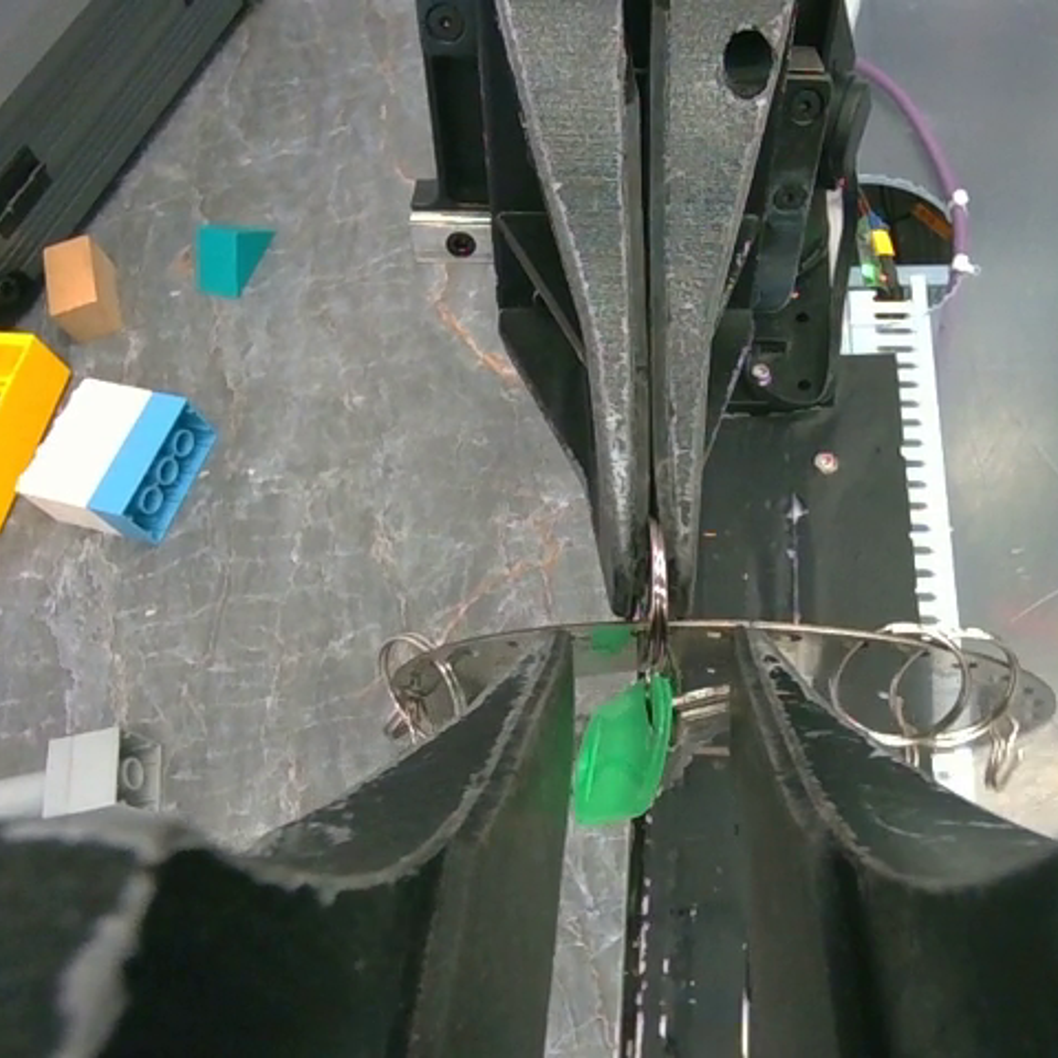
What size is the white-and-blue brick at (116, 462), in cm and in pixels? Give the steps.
Physical span ≈ 7.0 cm
Edge pixels: (82, 525), (155, 392)
Span in the image = √((155 − 82)² + (525 − 392)²) = 152 px
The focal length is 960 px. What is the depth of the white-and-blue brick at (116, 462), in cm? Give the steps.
Distance = focal length × physical span ÷ span in the image = 960 × 7.0 ÷ 152 = 44.2 cm
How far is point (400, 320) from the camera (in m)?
0.50
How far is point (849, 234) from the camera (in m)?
0.49
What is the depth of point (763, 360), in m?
0.46
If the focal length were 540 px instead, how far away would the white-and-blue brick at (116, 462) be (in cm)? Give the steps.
Distance = focal length × physical span ÷ span in the image = 540 × 7.0 ÷ 152 = 24.9 cm
